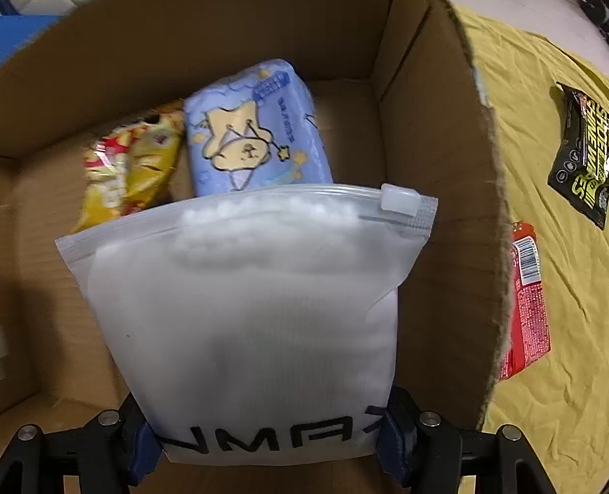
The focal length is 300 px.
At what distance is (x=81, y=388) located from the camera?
0.625ft

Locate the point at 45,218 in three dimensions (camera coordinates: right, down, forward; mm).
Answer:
(-220, -32, 190)

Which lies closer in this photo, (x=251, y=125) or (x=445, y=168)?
(x=445, y=168)

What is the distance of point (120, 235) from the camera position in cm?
6.8

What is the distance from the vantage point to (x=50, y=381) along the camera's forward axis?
19.1cm

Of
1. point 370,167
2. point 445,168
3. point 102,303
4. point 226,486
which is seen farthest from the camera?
point 370,167

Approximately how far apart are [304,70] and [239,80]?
39 millimetres

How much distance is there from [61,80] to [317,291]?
18.4 cm

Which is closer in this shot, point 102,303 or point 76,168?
point 102,303

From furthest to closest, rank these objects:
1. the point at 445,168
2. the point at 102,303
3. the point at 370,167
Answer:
the point at 370,167 > the point at 445,168 > the point at 102,303

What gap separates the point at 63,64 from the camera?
0.332 feet

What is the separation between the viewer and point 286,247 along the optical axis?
0.227 ft

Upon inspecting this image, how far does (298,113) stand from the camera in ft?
0.474

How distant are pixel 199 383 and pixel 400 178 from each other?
132 mm

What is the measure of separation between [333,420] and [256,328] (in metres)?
0.039

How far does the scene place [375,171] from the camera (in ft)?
0.586

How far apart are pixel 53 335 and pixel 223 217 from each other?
0.820 feet

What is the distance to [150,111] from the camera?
17.8 centimetres

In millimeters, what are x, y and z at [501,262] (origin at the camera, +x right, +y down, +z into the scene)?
(52, 3, 68)

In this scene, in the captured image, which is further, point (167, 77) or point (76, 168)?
point (76, 168)

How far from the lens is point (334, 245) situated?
0.070 meters

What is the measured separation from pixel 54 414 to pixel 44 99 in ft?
0.825

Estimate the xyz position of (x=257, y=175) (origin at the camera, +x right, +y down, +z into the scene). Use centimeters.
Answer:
(-2.3, -3.7, 15.1)
